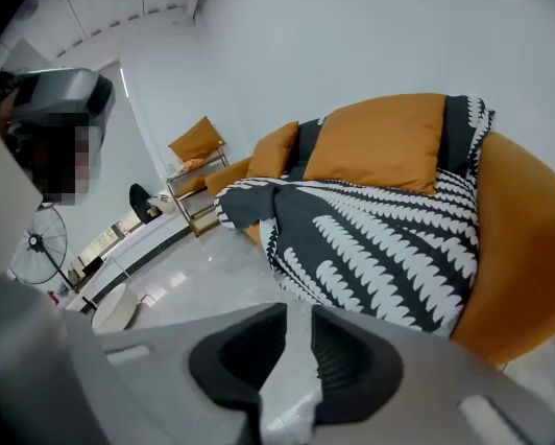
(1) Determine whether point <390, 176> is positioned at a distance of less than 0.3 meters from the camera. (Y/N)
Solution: N.
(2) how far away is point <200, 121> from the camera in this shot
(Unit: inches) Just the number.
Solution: 65.5
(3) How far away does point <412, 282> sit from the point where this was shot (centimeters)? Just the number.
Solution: 16.9
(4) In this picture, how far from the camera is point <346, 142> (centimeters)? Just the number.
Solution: 52.7
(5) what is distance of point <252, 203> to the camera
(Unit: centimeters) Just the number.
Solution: 64.6
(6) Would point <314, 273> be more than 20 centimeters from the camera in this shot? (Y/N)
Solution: Y.
